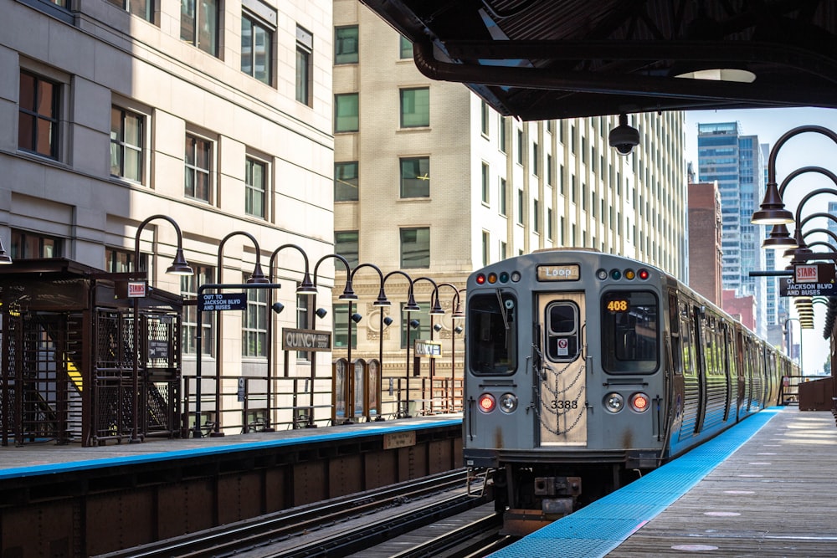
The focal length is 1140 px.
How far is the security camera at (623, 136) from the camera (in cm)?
1056.2
